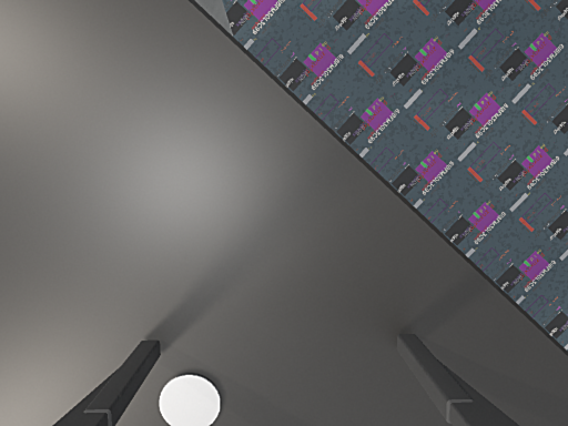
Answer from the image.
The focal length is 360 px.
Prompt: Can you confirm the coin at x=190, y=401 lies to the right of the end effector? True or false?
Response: false

